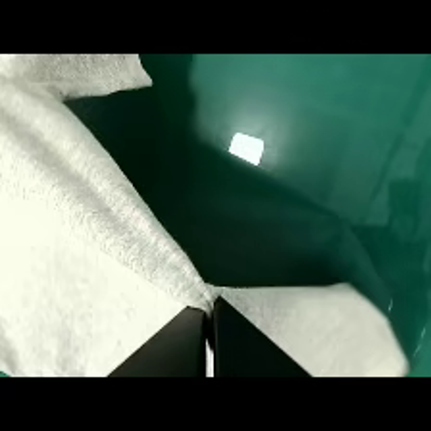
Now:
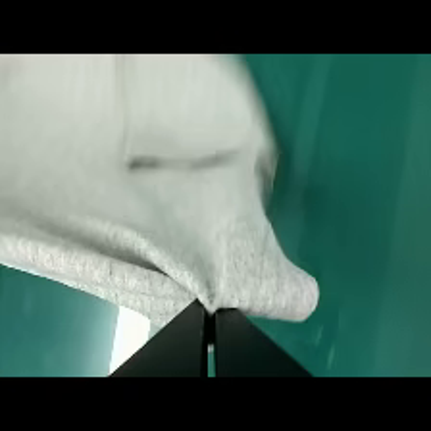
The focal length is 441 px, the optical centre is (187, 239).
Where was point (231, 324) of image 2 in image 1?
on the gripper
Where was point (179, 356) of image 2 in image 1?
on the gripper
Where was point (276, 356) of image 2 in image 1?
on the gripper
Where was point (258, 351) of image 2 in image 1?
on the gripper
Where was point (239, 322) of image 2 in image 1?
on the gripper
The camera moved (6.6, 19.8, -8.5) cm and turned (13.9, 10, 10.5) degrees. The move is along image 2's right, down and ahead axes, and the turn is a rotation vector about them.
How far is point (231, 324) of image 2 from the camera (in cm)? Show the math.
In image 1: it moves with the camera, so can't triangulate
Depth by eye ≈ 13.4 cm
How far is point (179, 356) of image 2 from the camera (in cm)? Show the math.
In image 1: it moves with the camera, so can't triangulate
Depth by eye ≈ 11.2 cm
